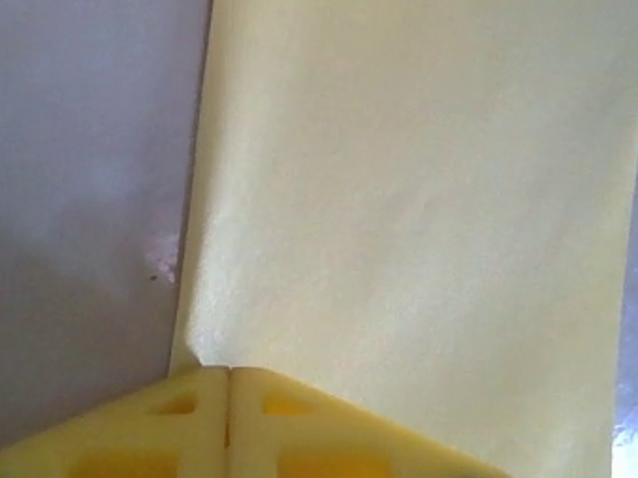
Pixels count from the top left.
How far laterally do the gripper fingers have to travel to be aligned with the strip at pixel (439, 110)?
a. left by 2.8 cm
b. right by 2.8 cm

b.

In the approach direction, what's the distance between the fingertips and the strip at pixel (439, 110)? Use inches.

0.7 in

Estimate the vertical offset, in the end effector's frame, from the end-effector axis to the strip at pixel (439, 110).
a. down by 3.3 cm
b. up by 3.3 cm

b.

